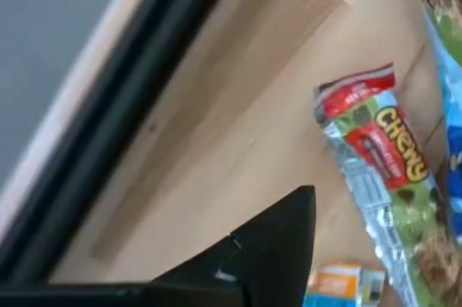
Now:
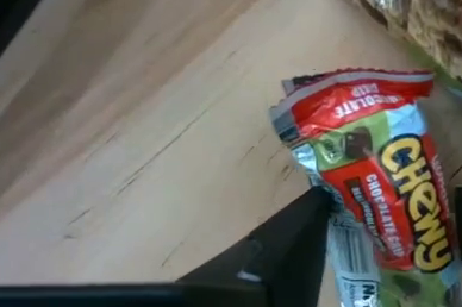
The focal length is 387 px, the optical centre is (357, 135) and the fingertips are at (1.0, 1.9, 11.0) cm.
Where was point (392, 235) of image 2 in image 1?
[392, 164]
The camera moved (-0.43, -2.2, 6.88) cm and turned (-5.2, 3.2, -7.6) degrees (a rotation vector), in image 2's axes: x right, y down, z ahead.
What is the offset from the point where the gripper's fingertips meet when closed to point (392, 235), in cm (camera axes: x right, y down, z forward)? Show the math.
Same point in image 1: (392, 164)
Lens distortion: small
With the camera's turn undone = (392, 164) rotated by (5.2, -3.2, 7.6) degrees = (368, 132)
Disparity in y = 132 - 235 = -103 px
Pixels from centre = 132 - 135 = -3 px
Depth = (focal length * move down - pixels from centre * move ahead) / disparity = (387 * (-2.2) - (-3) * 6.88) / (-103) = (-851.4 - (-20.64)) / (-103) = -830.76 / (-103) = 8.1 cm
Right of the camera = (x - centre x) * depth / focal length = (392 - 357) * 8.1 / 387 = 0.7 cm
Down from the camera = (y - centre y) * depth / focal length = (235 - 135) * 8.1 / 387 = 2.1 cm
From the fingertips = (right, down, depth) - fingertips = (0.7, 2.1, 8.1) - (1.0, 1.9, 11.0) = (-0.3, 0.2, -2.9) cm
Between the fingers? maybe
